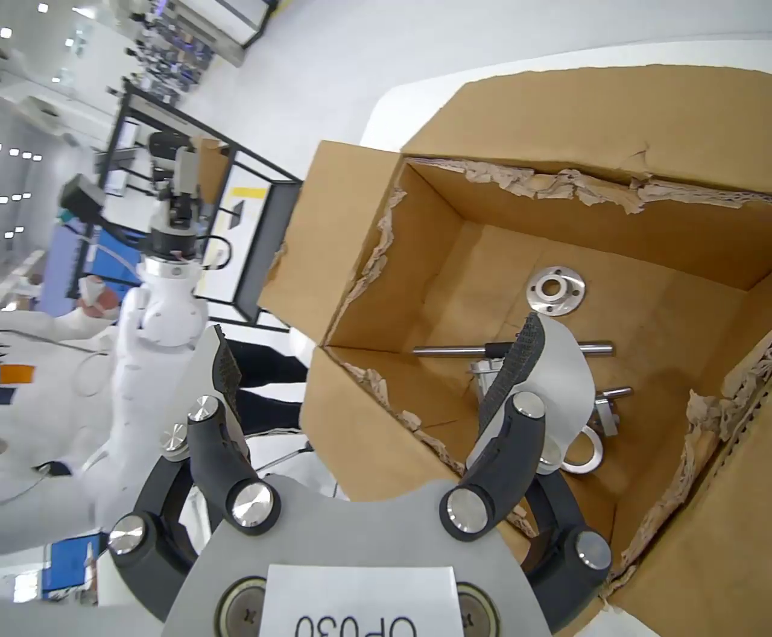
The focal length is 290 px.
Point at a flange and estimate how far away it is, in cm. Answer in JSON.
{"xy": [554, 290], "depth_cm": 32.4}
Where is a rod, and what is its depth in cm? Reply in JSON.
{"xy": [446, 349], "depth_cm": 39.0}
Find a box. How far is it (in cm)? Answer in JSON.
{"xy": [603, 157], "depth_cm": 18.0}
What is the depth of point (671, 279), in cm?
25.1
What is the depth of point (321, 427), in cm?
32.5
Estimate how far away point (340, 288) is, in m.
0.33
